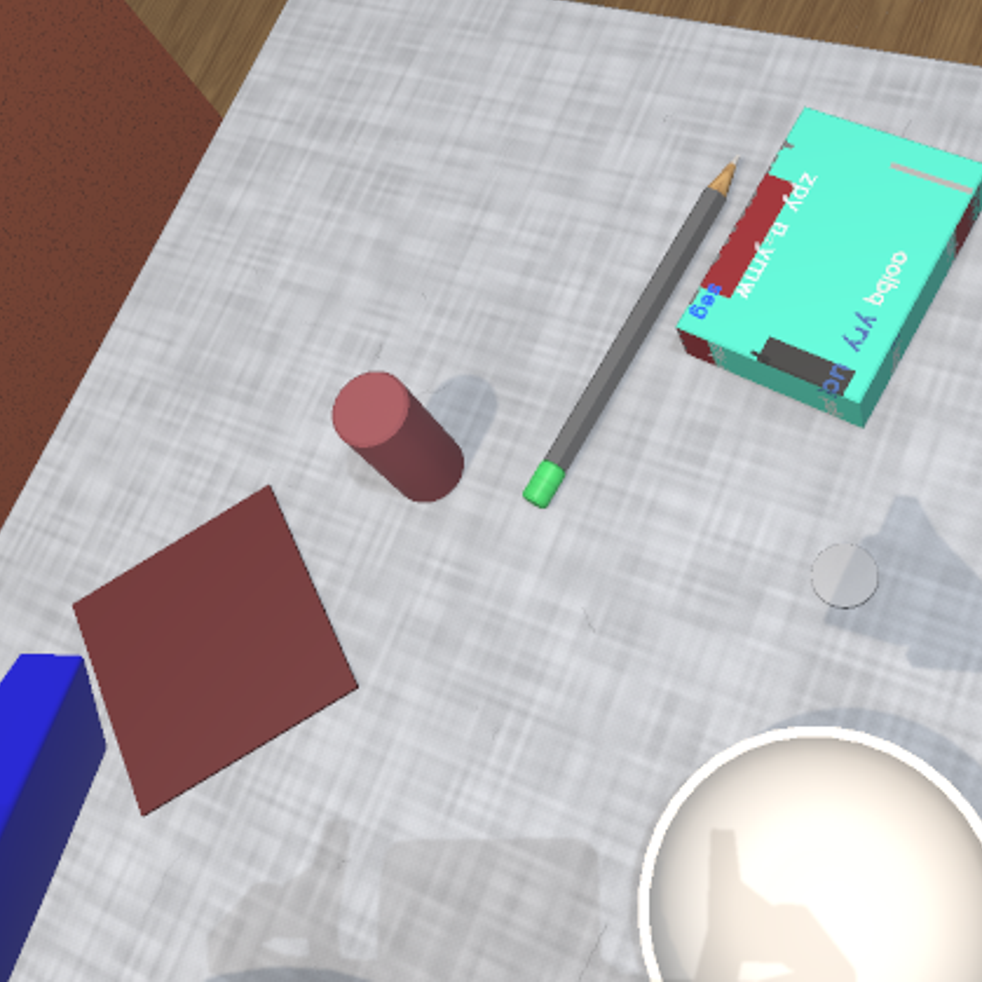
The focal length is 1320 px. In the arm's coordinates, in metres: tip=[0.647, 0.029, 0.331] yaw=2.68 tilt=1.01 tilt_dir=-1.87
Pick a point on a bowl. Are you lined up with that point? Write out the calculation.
Bowl: pixel (823, 870)
Where the gripper would land, going straight down: (823, 898)
Offset right in the picture: about 0.000 m
Offset up in the picture: about 0.008 m
Picture right, in the arm's axes = (cos(yaw), sin(yaw)) = (cos(2.68), sin(2.68)) = (-0.895, 0.445)
Picture up, in the arm's axes = (-sin(yaw), cos(yaw)) = (-0.445, -0.895)
Move = offset right * picture right + offset up * picture up = 0.000 * (-0.895, 0.445) + 0.008 * (-0.445, -0.895) = (-0.004, -0.007) m
Target = tip + move = (0.647, 0.029) + (-0.004, -0.007) = (0.643, 0.022) m
Length of the move = sqrt((-0.004)^2 + (-0.007)^2) = 0.008 m
Lined up (within 0.02 m)? 0.008 < 0.02, so yes
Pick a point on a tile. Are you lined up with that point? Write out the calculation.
Tile: pixel (212, 650)
Where the gripper would land, going straight down: (823, 898)
Offset right in the picture: about -0.208 m
Offset up in the picture: about 0.077 m
Picture right, in the arm's axes = (cos(yaw), sin(yaw)) = (cos(2.68), sin(2.68)) = (-0.895, 0.445)
Picture up, in the arm's axes = (-sin(yaw), cos(yaw)) = (-0.445, -0.895)
Move = offset right * picture right + offset up * picture up = -0.208 * (-0.895, 0.445) + 0.077 * (-0.445, -0.895) = (0.152, -0.161) m
Target = tip + move = (0.647, 0.029) + (0.152, -0.161) = (0.799, -0.132) m
Length of the move = sqrt(0.152^2 + (-0.161)^2) = 0.221 m
Lined up (within 0.02 m)? 0.221 >= 0.02, so no
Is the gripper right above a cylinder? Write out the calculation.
Cylinder: pixel (397, 437)
Where the gripper would land, going straight down: (823, 898)
Offset right in the picture: about -0.123 m
Offset up in the picture: about 0.131 m
Picture right, in the arm's axes = (cos(yaw), sin(yaw)) = (cos(2.68), sin(2.68)) = (-0.895, 0.445)
Picture up, in the arm's axes = (-sin(yaw), cos(yaw)) = (-0.445, -0.895)
Move = offset right * picture right + offset up * picture up = -0.123 * (-0.895, 0.445) + 0.131 * (-0.445, -0.895) = (0.052, -0.172) m
Target = tip + move = (0.647, 0.029) + (0.052, -0.172) = (0.699, -0.143) m
Length of the move = sqrt(0.052^2 + (-0.172)^2) = 0.180 m
Lined up (within 0.02 m)? 0.180 >= 0.02, so no
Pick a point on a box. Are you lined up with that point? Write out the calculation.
Box: pixel (835, 263)
Where the gripper would land, going straight down: (823, 898)
Offset right in the picture: about 0.014 m
Offset up in the picture: about 0.195 m
Picture right, in the arm's axes = (cos(yaw), sin(yaw)) = (cos(2.68), sin(2.68)) = (-0.895, 0.445)
Picture up, in the arm's axes = (-sin(yaw), cos(yaw)) = (-0.445, -0.895)
Move = offset right * picture right + offset up * picture up = 0.014 * (-0.895, 0.445) + 0.195 * (-0.445, -0.895) = (-0.099, -0.168) m
Target = tip + move = (0.647, 0.029) + (-0.099, -0.168) = (0.548, -0.139) m
Length of the move = sqrt((-0.099)^2 + (-0.168)^2) = 0.195 m
Lined up (within 0.02 m)? 0.195 >= 0.02, so no
